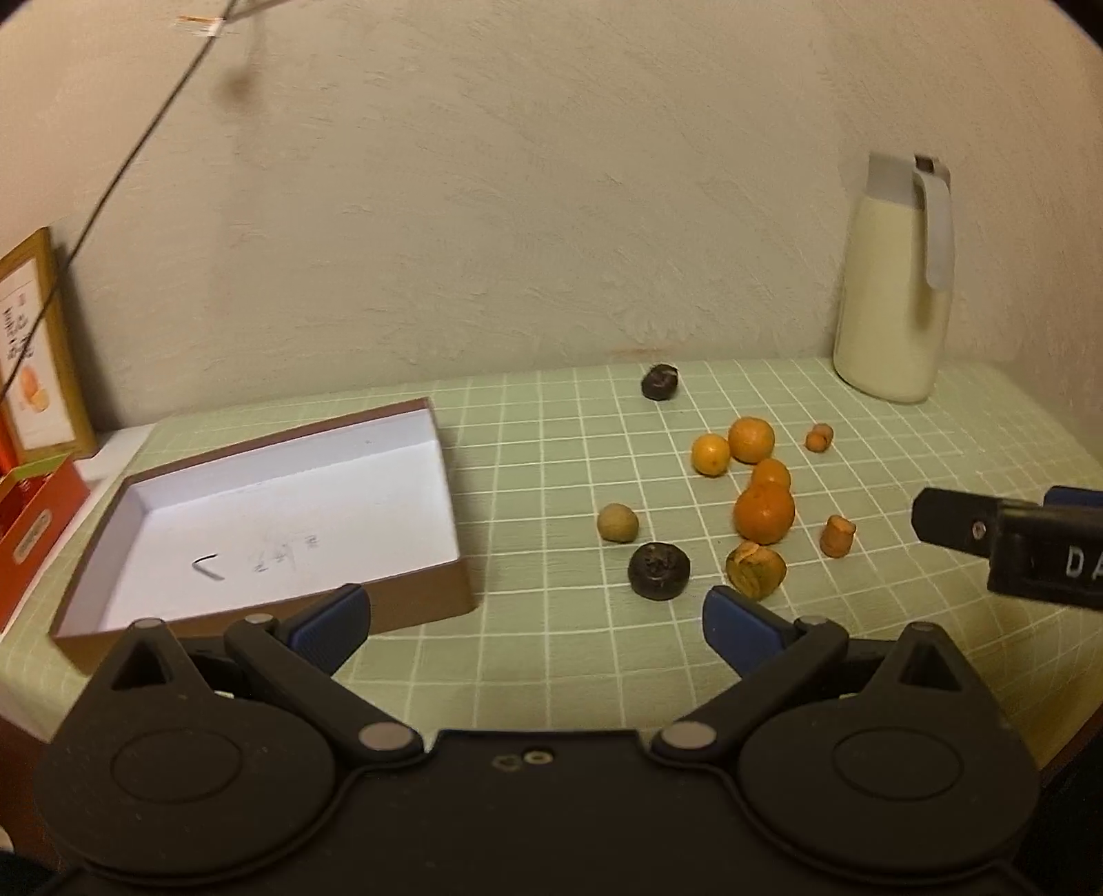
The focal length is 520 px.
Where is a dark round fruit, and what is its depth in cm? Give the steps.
Position in the image: (658, 570)
Endpoints: (627, 571), (690, 571)
Span in the image = 690 - 627 = 63 px
True span ≈ 3.8 cm
Depth = focal length × true span / span in the image = 520 × 3.8 / 63 = 31.4 cm
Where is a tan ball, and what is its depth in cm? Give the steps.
Position in the image: (616, 523)
Endpoints: (596, 523), (640, 523)
Span in the image = 640 - 596 = 44 px
True span ≈ 2.9 cm
Depth = focal length × true span / span in the image = 520 × 2.9 / 44 = 34.3 cm
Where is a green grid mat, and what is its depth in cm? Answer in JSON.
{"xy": [551, 654], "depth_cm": 27.6}
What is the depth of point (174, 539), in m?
0.372
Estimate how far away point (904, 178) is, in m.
0.348
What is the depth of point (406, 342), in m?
0.567
